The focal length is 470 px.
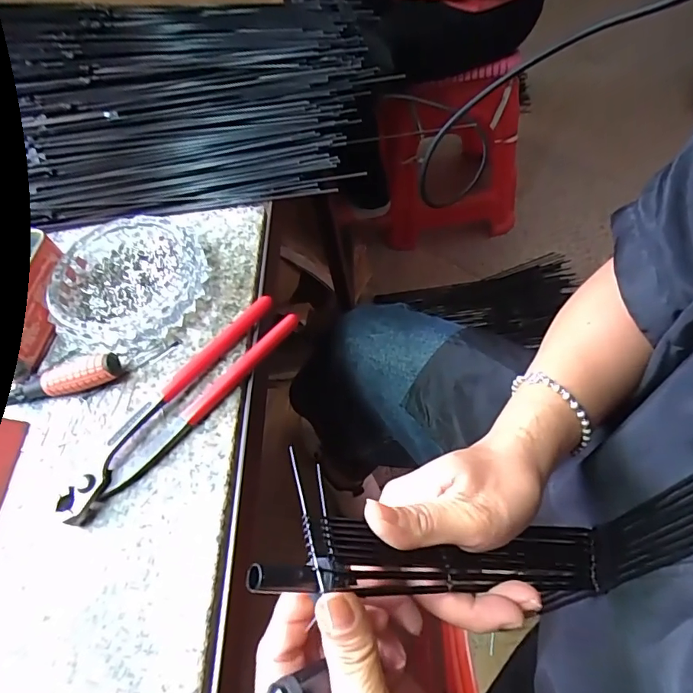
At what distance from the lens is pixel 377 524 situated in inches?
7.99

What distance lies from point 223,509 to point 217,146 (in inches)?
14.53

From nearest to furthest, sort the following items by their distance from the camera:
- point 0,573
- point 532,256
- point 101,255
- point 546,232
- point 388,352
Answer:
point 0,573
point 101,255
point 388,352
point 532,256
point 546,232

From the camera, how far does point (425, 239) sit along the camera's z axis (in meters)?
1.421

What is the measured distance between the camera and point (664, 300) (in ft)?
0.897

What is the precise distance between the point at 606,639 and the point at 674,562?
75 mm

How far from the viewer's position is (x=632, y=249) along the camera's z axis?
0.976 ft

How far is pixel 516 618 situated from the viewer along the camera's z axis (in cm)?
21.5

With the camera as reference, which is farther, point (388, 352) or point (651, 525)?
point (388, 352)

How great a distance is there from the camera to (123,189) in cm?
47.6

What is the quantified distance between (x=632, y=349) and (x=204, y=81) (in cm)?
49.9

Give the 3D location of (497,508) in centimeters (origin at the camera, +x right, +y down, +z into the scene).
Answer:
(7.2, 7.7, 22.1)

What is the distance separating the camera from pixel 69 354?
0.379m

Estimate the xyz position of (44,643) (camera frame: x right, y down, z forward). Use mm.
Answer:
(-173, 170, 267)

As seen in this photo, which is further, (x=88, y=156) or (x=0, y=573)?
(x=88, y=156)

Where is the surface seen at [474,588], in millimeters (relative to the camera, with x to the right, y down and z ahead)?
(64, 121, 232)

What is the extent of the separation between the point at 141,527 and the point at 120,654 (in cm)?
6.7

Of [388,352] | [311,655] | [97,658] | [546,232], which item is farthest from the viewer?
[546,232]

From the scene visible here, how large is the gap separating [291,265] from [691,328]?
0.976 metres

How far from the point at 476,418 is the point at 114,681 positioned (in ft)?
1.092

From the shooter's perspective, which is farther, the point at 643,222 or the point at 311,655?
the point at 643,222

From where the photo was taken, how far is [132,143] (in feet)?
1.622

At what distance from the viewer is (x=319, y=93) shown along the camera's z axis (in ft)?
1.612
